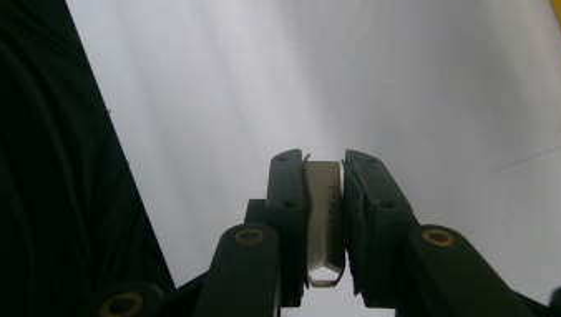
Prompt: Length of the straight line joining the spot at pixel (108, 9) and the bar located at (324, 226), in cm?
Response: Approximately 22.6 centimetres.

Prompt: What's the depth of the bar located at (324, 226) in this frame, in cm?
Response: Approximately 9.2 centimetres.

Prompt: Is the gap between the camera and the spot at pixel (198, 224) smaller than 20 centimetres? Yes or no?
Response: No.

